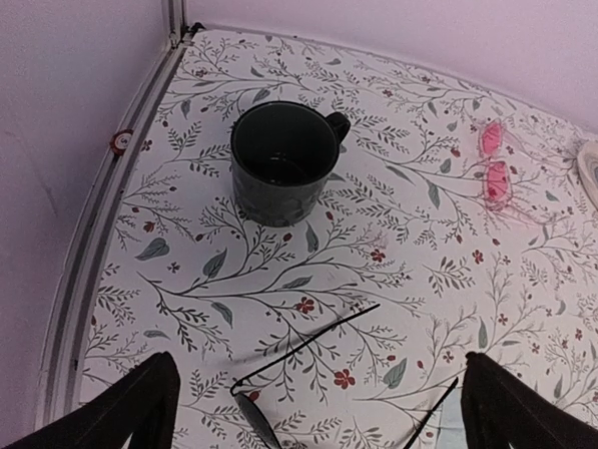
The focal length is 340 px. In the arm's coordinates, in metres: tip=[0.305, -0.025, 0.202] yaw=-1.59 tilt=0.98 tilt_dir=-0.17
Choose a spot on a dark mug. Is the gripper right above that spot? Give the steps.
Dark mug: at (285, 145)
Spot straight below the gripper: (267, 378)
Gap right in the picture ≈ 0.003 m
Gap up in the picture ≈ 0.212 m
Picture right, in the arm's axes = (cos(yaw), sin(yaw)) = (cos(-1.59), sin(-1.59)) = (-0.019, -1.000)
Picture up, in the arm's axes = (-sin(yaw), cos(yaw)) = (1.000, -0.019)
Move = gap right × picture right + gap up × picture up = 0.003 × (-0.019, -1.000) + 0.212 × (1.000, -0.019) = (0.212, -0.007) m
Goal = tip + move = (0.305, -0.025) + (0.212, -0.007) = (0.517, -0.032) m
Length of the move = √(0.212² + (-0.007)²) = 0.212 m
Lined up (within 0.02 m)? 0.212 ≥ 0.02, so no
